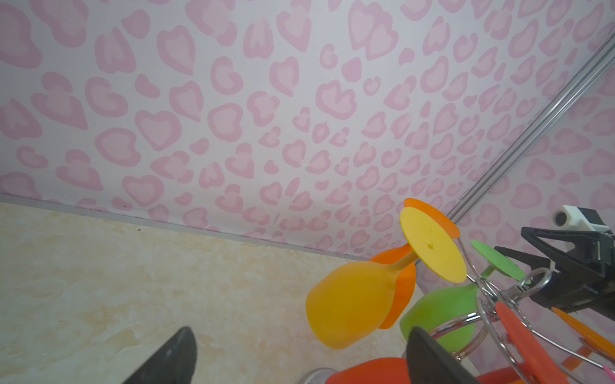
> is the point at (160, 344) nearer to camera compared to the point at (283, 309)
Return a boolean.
true
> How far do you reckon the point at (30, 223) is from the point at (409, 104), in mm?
762mm
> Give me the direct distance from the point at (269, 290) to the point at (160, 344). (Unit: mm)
223mm
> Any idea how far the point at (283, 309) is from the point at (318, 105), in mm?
407mm
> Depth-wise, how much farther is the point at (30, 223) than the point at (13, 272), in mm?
59mm
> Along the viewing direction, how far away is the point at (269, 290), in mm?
527mm
